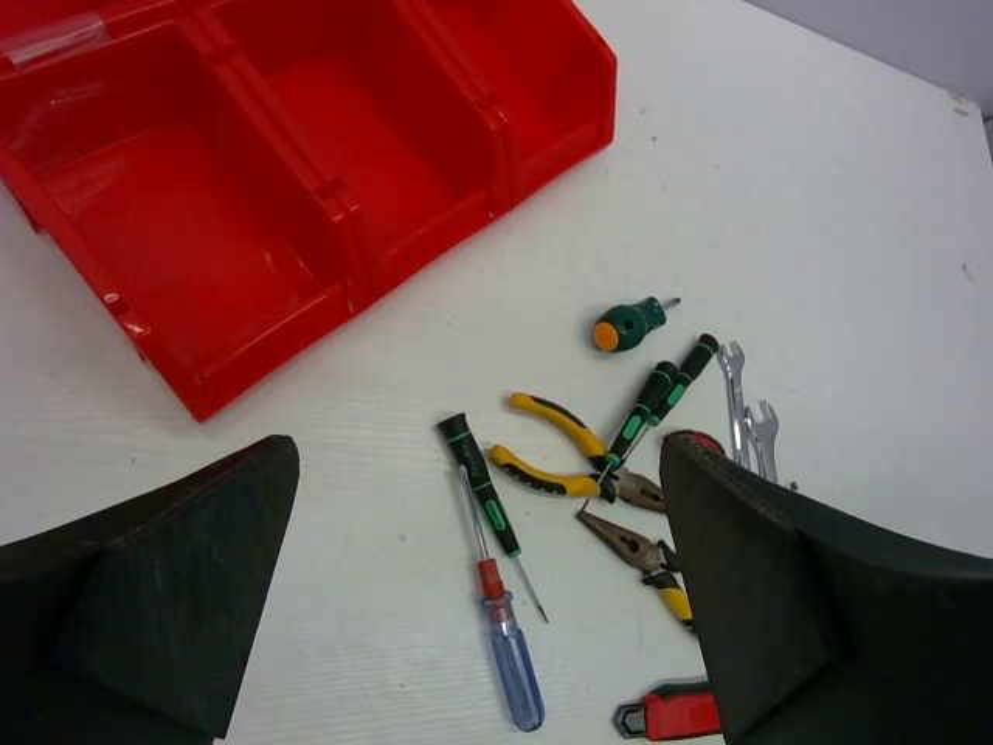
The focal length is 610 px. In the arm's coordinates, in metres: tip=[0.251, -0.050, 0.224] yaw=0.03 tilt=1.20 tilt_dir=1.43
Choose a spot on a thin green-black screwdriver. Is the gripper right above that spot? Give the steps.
Thin green-black screwdriver: at (478, 481)
Going straight down, the gripper lands at: (335, 511)
Offset right in the picture ≈ 0.085 m
Offset up in the picture ≈ 0.019 m
Picture right, in the arm's axes = (cos(yaw), sin(yaw)) = (cos(0.03), sin(0.03)) = (1.000, 0.030)
Picture up, in the arm's axes = (-sin(yaw), cos(yaw)) = (-0.030, 1.000)
Move = offset right × picture right + offset up × picture up = 0.085 × (1.000, 0.030) + 0.019 × (-0.030, 1.000) = (0.084, 0.022) m
Target = tip + move = (0.251, -0.050) + (0.084, 0.022) = (0.335, -0.028) m
Distance to move = √(0.084² + 0.022²) = 0.087 m
Lined up (within 0.02 m)? 0.087 ≥ 0.02, so no
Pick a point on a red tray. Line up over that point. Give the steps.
Red tray: at (233, 200)
Going straight down, the gripper lands at: (335, 511)
Offset right in the picture ≈ -0.077 m
Offset up in the picture ≈ 0.183 m
Picture right, in the arm's axes = (cos(yaw), sin(yaw)) = (cos(0.03), sin(0.03)) = (1.000, 0.030)
Picture up, in the arm's axes = (-sin(yaw), cos(yaw)) = (-0.030, 1.000)
Move = offset right × picture right + offset up × picture up = -0.077 × (1.000, 0.030) + 0.183 × (-0.030, 1.000) = (-0.082, 0.181) m
Target = tip + move = (0.251, -0.050) + (-0.082, 0.181) = (0.169, 0.131) m
Distance to move = √((-0.082)² + 0.181²) = 0.199 m
Lined up already (within 0.02 m)? 0.199 ≥ 0.02, so no
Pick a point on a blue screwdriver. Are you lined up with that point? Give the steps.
Blue screwdriver: at (511, 652)
Going straight down, the gripper lands at: (335, 511)
Offset right in the picture ≈ 0.107 m
Offset up in the picture ≈ -0.081 m
Picture right, in the arm's axes = (cos(yaw), sin(yaw)) = (cos(0.03), sin(0.03)) = (1.000, 0.030)
Picture up, in the arm's axes = (-sin(yaw), cos(yaw)) = (-0.030, 1.000)
Move = offset right × picture right + offset up × picture up = 0.107 × (1.000, 0.030) + (-0.081) × (-0.030, 1.000) = (0.109, -0.078) m
Target = tip + move = (0.251, -0.050) + (0.109, -0.078) = (0.360, -0.128) m
Distance to move = √(0.109² + (-0.078)²) = 0.134 m
Lined up (within 0.02 m)? 0.134 ≥ 0.02, so no
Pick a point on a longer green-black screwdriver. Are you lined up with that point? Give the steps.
Longer green-black screwdriver: at (667, 398)
Going straight down, the gripper lands at: (335, 511)
Offset right in the picture ≈ 0.232 m
Offset up in the picture ≈ 0.087 m
Picture right, in the arm's axes = (cos(yaw), sin(yaw)) = (cos(0.03), sin(0.03)) = (1.000, 0.030)
Picture up, in the arm's axes = (-sin(yaw), cos(yaw)) = (-0.030, 1.000)
Move = offset right × picture right + offset up × picture up = 0.232 × (1.000, 0.030) + 0.087 × (-0.030, 1.000) = (0.229, 0.094) m
Target = tip + move = (0.251, -0.050) + (0.229, 0.094) = (0.480, 0.044) m
Distance to move = √(0.229² + 0.094²) = 0.248 m
Lined up (within 0.02 m)? 0.248 ≥ 0.02, so no
